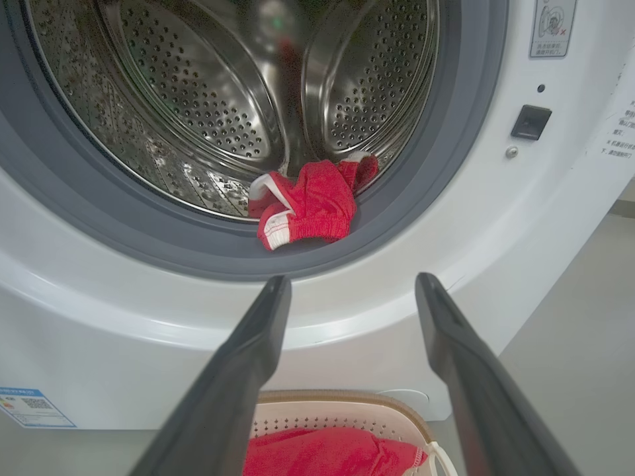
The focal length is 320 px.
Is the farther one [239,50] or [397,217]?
[239,50]

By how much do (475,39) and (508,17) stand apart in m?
0.023

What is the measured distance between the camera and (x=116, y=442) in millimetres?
460

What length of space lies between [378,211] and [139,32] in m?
0.498

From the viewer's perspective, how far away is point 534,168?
236 millimetres

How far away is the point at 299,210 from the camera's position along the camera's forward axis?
310 millimetres

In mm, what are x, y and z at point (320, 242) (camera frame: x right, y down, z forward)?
(4, 5, 290)

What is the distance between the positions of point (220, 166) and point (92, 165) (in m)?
0.340

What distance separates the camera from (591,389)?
56.8 centimetres

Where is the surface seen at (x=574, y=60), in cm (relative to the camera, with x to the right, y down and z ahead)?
(16.6, -11.6, 19.2)

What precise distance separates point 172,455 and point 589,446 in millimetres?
729

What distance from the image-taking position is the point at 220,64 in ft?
1.763

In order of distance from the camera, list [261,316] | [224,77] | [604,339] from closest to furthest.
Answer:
[261,316] → [224,77] → [604,339]

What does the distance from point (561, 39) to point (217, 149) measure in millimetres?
545

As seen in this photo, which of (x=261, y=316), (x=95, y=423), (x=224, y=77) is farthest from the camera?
(x=224, y=77)

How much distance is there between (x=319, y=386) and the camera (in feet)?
1.275

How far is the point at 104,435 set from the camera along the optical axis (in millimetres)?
466

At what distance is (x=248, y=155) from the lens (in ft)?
2.051

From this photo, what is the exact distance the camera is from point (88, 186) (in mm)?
268

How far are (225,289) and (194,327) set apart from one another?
6.1cm

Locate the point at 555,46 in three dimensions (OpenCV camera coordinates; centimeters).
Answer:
(15.0, -12.2, 18.9)

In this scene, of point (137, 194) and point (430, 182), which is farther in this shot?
point (137, 194)
